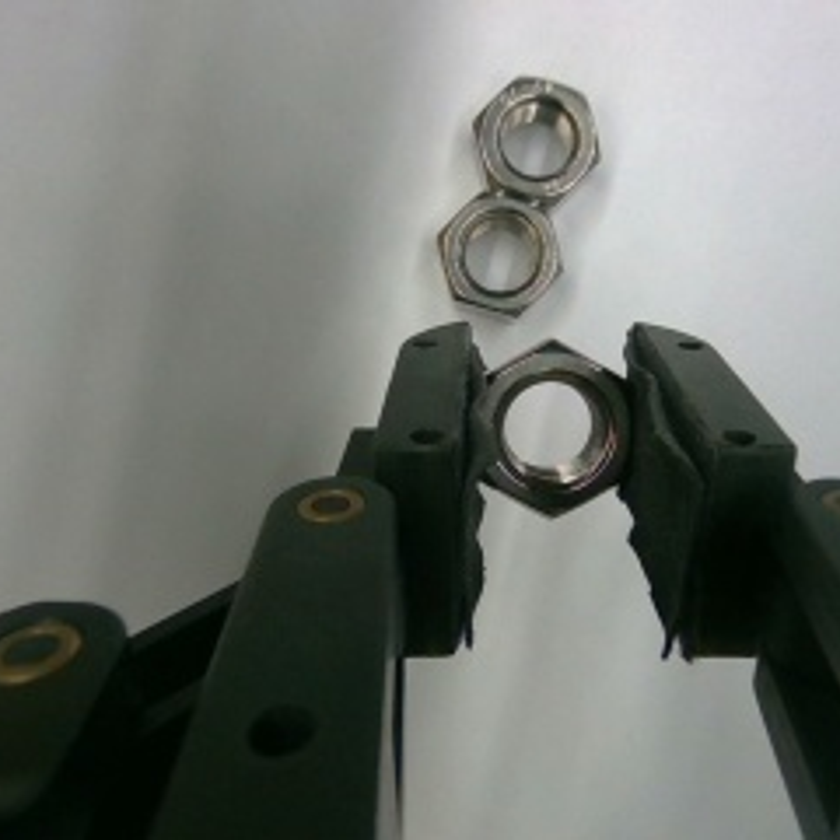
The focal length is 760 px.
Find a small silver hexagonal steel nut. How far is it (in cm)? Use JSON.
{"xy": [547, 488], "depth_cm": 9.8}
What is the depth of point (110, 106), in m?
0.140
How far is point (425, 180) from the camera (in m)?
0.143
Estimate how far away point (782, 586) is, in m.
0.079
